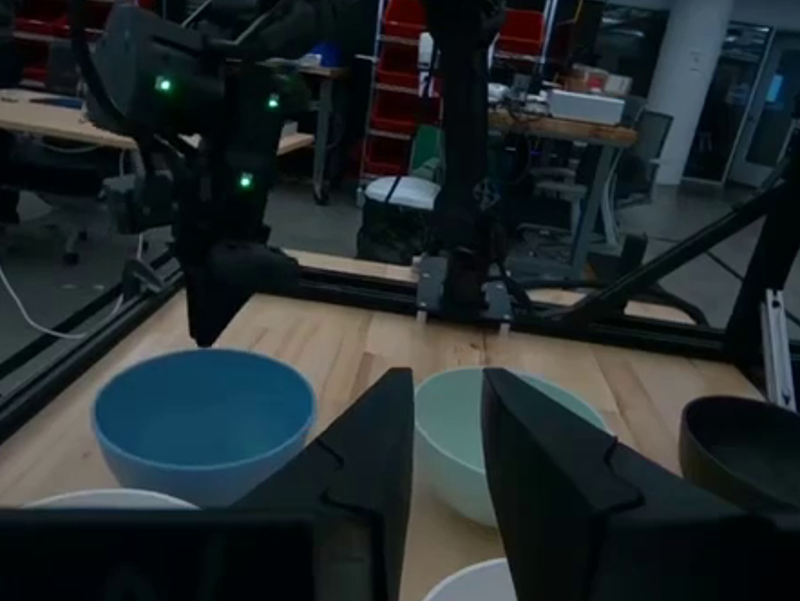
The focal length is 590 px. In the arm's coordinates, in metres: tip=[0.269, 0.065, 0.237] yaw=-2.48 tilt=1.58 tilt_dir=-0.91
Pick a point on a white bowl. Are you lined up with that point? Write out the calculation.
White bowl: at (466, 592)
Where the gripper would land, going straight down: below the image
Error right in the image ~ 0.043 m
Error up in the image ~ 0.135 m
Image right, in the arm's axes = (cos(yaw), sin(yaw)) = (cos(-2.48), sin(-2.48)) = (-0.789, -0.614)
Image up, in the arm's axes = (-sin(yaw), cos(yaw)) = (0.614, -0.789)
Move = error right * image right + error up * image up = 0.043 * (-0.789, -0.614) + 0.135 * (0.614, -0.789) = (0.049, -0.133) m
Target = tip + move = (0.269, 0.065) + (0.049, -0.133) = (0.318, -0.068) m
Length of the move = sqrt(0.049**2 + (-0.133)**2) = 0.142 m
Lined up (within 0.02 m)? 0.142 >= 0.02, so no
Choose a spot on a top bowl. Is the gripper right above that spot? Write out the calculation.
Top bowl: at (205, 413)
Where the gripper would land, going straight down: below the image
Error right in the image ~ -0.149 m
Error up in the image ~ 0.320 m
Image right, in the arm's axes = (cos(yaw), sin(yaw)) = (cos(-2.48), sin(-2.48)) = (-0.789, -0.614)
Image up, in the arm's axes = (-sin(yaw), cos(yaw)) = (0.614, -0.789)
Move = error right * image right + error up * image up = -0.149 * (-0.789, -0.614) + 0.320 * (0.614, -0.789) = (0.314, -0.161) m
Target = tip + move = (0.269, 0.065) + (0.314, -0.161) = (0.583, -0.096) m
Length of the move = sqrt(0.314**2 + (-0.161)**2) = 0.353 m
Lined up (within 0.02 m)? 0.353 >= 0.02, so no
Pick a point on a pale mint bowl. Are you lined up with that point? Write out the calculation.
Pale mint bowl: at (458, 429)
Where the gripper would land, going straight down: below the image
Error right in the image ~ 0.060 m
Error up in the image ~ 0.332 m
Image right, in the arm's axes = (cos(yaw), sin(yaw)) = (cos(-2.48), sin(-2.48)) = (-0.789, -0.614)
Image up, in the arm's axes = (-sin(yaw), cos(yaw)) = (0.614, -0.789)
Move = error right * image right + error up * image up = 0.060 * (-0.789, -0.614) + 0.332 * (0.614, -0.789) = (0.157, -0.299) m
Target = tip + move = (0.269, 0.065) + (0.157, -0.299) = (0.426, -0.234) m
Length of the move = sqrt(0.157**2 + (-0.299)**2) = 0.338 m
Lined up (within 0.02 m)? 0.338 >= 0.02, so no
